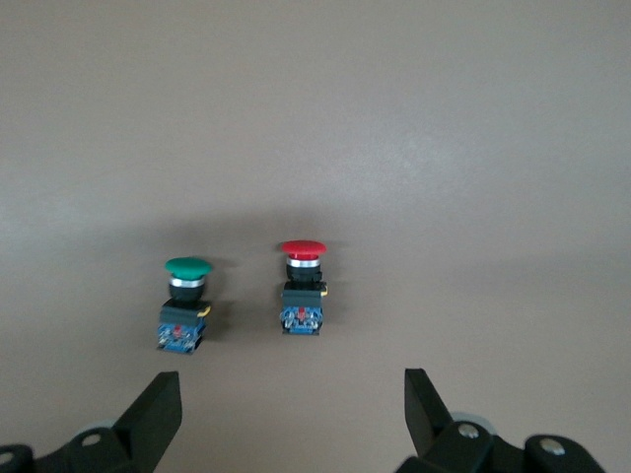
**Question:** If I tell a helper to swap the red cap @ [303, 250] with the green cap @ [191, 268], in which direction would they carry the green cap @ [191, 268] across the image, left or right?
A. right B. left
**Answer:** A

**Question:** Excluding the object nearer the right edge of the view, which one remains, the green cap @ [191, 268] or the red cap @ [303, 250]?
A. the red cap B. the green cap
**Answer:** B

